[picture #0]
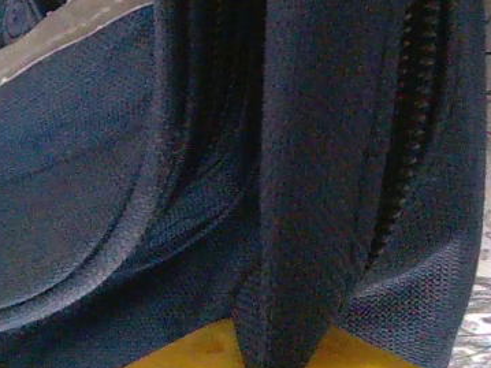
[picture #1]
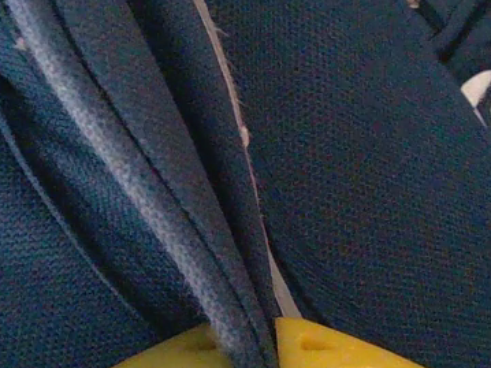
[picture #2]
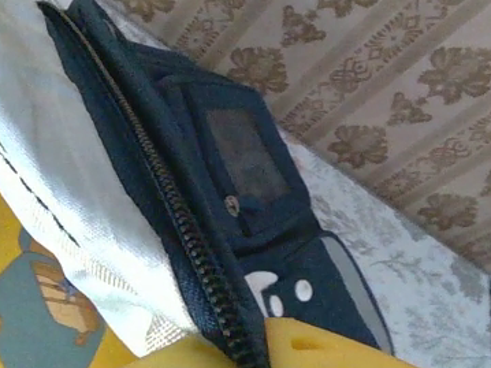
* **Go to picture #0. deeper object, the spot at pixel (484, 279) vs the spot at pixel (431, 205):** The spot at pixel (484, 279).
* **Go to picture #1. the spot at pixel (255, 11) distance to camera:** 0.132 m.
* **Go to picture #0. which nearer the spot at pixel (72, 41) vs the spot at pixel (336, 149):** The spot at pixel (336, 149).
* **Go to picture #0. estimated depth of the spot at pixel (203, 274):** 0.131 m.
